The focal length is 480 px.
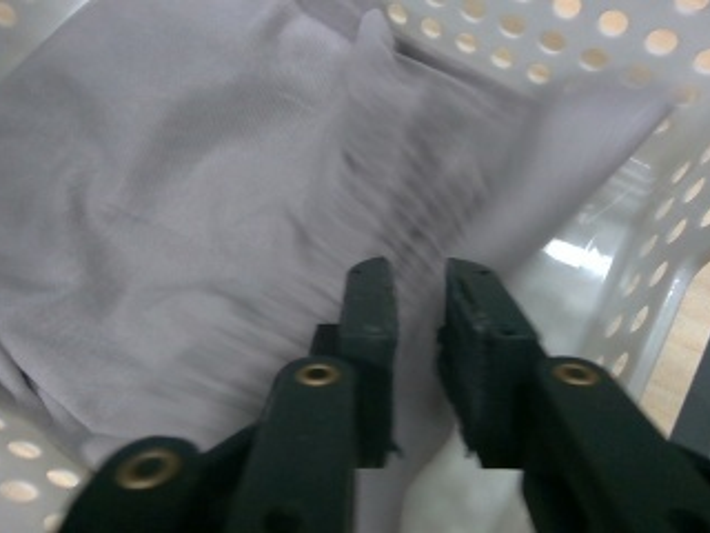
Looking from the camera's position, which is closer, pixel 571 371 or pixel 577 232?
pixel 571 371

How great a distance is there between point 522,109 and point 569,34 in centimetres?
3.1

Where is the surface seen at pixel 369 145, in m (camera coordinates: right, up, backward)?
(0.006, 0.045, -0.180)

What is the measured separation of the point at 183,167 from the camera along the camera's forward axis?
0.616 ft

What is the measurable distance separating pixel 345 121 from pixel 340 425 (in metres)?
0.144

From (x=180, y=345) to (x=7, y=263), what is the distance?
0.076 meters

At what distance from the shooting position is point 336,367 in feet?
0.241

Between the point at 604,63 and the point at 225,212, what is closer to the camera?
the point at 604,63

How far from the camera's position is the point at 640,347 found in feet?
0.426

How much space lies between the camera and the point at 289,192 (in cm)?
18.5

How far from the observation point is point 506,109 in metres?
0.178

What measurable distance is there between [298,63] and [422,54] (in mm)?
48

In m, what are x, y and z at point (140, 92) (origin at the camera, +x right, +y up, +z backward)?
(-0.084, 0.068, -0.191)

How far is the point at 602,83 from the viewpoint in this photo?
162mm

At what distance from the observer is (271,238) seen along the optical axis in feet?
0.597

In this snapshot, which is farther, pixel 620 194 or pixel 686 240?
pixel 620 194

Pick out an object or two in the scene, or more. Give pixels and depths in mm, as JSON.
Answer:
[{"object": "cloth", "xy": [125, 223], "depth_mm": 183}]

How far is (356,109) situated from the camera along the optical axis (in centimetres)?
18.3
